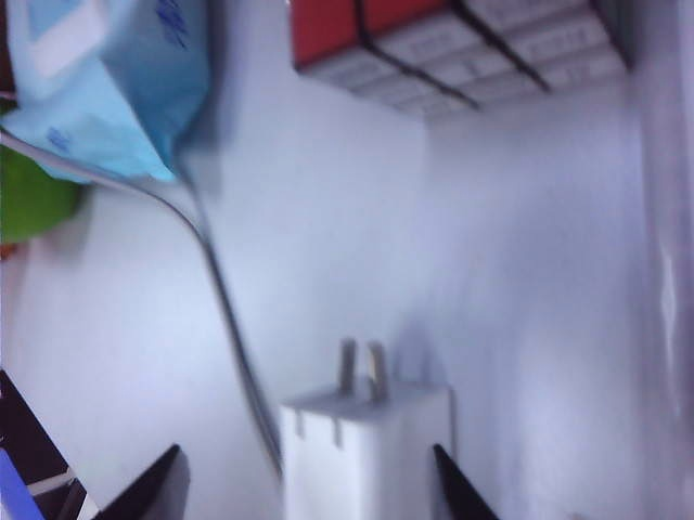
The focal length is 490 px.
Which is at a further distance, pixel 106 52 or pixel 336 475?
pixel 106 52

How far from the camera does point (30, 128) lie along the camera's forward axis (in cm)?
23.2

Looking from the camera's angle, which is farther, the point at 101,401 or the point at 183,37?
the point at 101,401

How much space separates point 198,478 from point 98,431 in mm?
102

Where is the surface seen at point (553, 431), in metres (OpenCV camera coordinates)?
(0.053, 0.046, 0.130)

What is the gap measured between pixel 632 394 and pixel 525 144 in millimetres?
68

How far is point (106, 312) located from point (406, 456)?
0.728 feet

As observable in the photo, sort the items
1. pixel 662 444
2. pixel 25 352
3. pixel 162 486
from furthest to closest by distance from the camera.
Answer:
pixel 25 352
pixel 662 444
pixel 162 486

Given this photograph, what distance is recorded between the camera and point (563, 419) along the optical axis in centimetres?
12.8

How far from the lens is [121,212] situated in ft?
0.886

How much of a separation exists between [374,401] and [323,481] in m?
0.025

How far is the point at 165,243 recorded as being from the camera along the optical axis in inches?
9.64

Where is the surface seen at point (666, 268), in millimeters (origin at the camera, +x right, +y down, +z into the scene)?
(70, 2, 111)

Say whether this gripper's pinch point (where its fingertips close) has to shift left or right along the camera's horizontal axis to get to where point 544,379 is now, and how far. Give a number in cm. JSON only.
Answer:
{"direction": "right", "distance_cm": 6.0}

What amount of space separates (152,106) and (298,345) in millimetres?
108

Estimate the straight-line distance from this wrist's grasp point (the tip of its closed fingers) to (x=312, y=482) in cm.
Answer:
4.4

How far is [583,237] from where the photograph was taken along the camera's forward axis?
0.124 meters

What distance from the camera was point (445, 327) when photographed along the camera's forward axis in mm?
149

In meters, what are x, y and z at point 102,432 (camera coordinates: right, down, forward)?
(-0.148, 0.103, 0.292)

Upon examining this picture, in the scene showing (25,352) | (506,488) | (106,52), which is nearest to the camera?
(506,488)

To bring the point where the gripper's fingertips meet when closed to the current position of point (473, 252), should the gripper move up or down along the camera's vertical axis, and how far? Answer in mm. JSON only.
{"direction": "up", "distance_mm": 39}

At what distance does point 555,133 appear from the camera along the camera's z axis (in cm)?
12.7

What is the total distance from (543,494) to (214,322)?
0.488 ft

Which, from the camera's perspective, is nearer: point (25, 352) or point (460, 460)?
point (460, 460)

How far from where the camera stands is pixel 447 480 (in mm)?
86

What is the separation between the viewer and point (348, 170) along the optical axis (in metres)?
0.170

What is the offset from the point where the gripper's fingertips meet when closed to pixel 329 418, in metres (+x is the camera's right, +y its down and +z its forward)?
(0.003, 0.004, 0.031)
